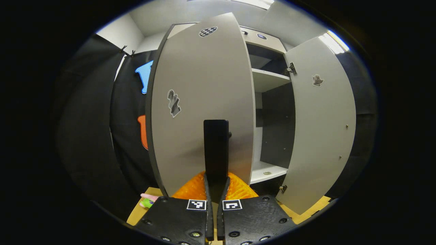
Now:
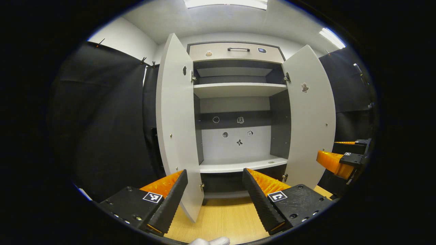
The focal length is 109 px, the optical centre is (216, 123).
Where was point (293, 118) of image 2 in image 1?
[298, 118]
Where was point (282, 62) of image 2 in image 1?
[284, 51]
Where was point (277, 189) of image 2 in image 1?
on the gripper
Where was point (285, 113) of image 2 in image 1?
[286, 112]
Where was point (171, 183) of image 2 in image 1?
on the gripper
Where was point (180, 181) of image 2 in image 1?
on the gripper
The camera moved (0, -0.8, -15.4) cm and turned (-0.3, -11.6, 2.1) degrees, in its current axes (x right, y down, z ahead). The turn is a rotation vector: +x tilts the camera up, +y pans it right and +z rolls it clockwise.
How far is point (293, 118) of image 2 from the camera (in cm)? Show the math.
In image 1: (298, 118)
Lens distortion: too large to triangulate
Estimated depth ~ 39.0 cm
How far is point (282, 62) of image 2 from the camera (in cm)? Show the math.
In image 1: (284, 51)
Lens distortion: too large to triangulate
Estimated depth ~ 38.5 cm
